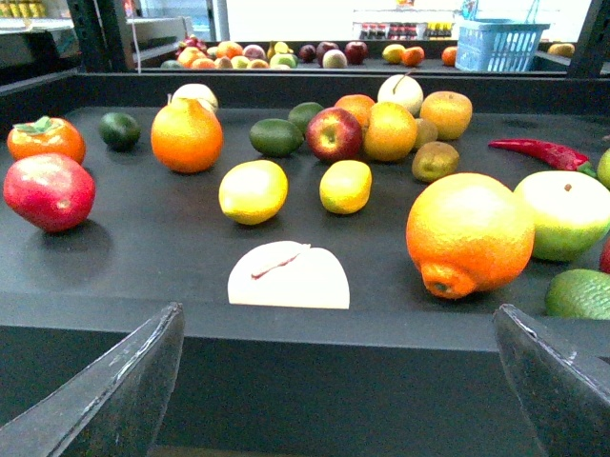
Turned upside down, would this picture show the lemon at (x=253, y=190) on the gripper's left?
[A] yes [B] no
B
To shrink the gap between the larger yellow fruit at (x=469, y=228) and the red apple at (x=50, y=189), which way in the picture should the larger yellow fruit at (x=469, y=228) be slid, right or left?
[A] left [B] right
A
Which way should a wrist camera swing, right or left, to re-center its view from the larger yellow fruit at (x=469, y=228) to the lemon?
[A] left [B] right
A
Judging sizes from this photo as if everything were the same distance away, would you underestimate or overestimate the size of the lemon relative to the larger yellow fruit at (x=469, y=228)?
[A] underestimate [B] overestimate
A
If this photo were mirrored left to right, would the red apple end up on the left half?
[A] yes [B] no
B
